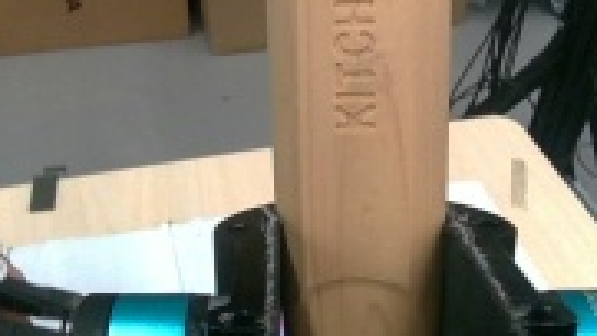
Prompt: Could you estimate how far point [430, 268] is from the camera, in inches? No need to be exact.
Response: 4

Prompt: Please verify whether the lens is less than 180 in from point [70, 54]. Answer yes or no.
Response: Yes.

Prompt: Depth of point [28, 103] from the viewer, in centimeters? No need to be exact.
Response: 178

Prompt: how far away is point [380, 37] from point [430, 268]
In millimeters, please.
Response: 33

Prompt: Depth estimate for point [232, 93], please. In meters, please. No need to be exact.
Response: 1.83

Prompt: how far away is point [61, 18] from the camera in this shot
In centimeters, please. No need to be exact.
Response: 190

